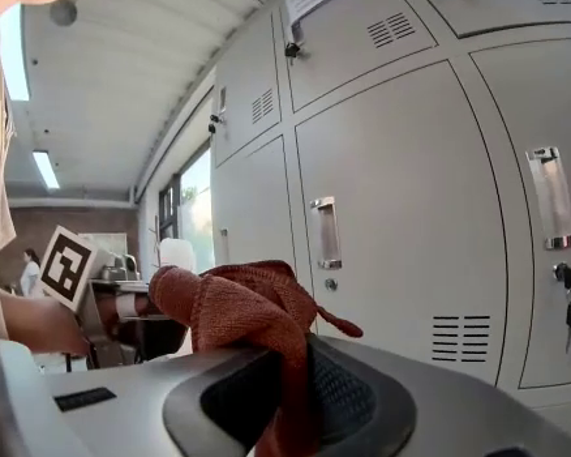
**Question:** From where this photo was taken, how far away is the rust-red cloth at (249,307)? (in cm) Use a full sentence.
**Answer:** Seen from the camera, the rust-red cloth at (249,307) lies at a depth of 9.5 centimetres.

